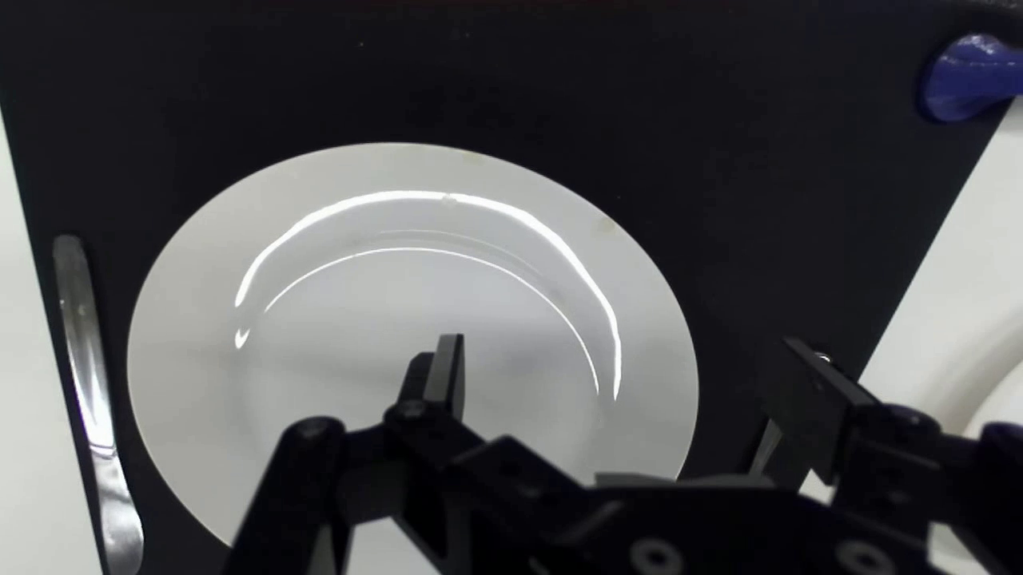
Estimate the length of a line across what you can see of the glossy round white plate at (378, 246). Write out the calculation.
Real span ~ 22.8 cm
Edges: (127, 368), (669, 288)
Span in pixels = sqrt((669 - 127)**2 + (368 - 288)**2) = 548 px
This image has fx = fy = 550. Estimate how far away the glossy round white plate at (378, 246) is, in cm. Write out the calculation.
Depth = focal length * real span / span in pixels = 550 * 22.8 / 548 = 22.9 cm
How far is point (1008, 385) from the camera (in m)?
0.244
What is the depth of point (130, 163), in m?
0.215
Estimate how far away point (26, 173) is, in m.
0.218
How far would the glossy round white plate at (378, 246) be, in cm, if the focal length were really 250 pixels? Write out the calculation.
Depth = focal length * real span / span in pixels = 250 * 22.8 / 548 = 10.4 cm
